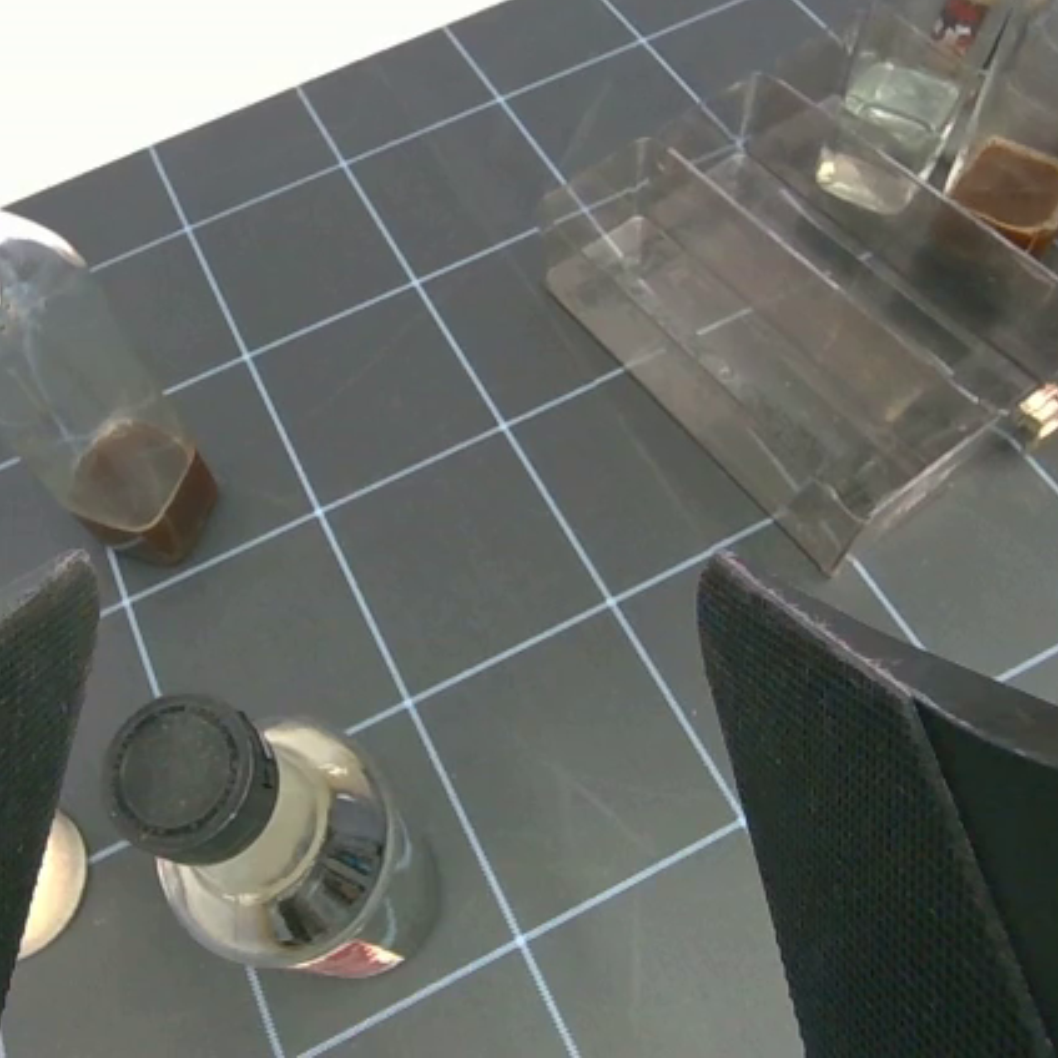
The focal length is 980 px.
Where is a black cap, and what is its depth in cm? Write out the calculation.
Position in the image: (193, 772)
Edge pixels: (106, 781), (278, 781)
Size in pixels = 278 - 106 = 172 px
Actual size ~ 3.3 cm
Depth = focal length * actual size / size in pixels = 980 * 3.3 / 172 = 18.8 cm
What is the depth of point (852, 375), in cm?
48.9
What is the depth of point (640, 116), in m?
0.602
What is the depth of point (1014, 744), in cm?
7.8
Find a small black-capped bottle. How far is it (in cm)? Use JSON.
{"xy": [293, 864], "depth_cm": 22.6}
